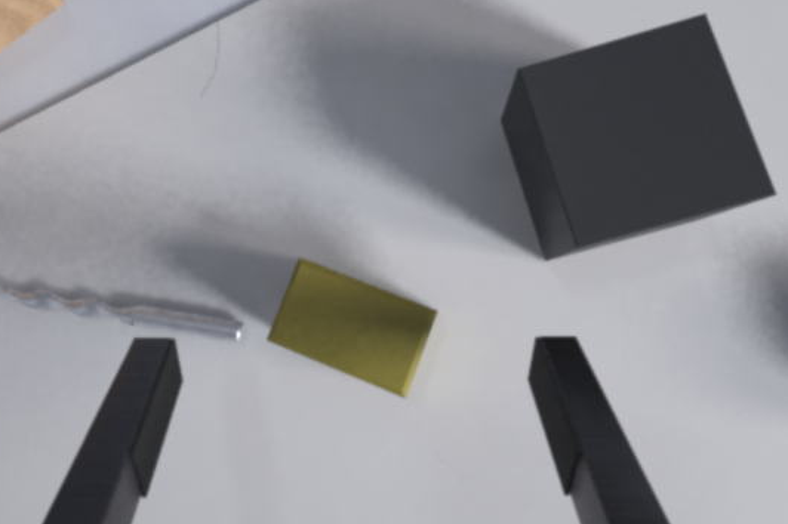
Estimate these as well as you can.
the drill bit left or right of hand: Left.
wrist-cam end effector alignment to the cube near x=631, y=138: Right by 5.7 cm, up by 4.2 cm.
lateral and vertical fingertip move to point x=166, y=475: Left by 5.1 cm, down by 5.4 cm.
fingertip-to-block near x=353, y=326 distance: 1.7 cm.
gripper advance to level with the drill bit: 3.6 cm.
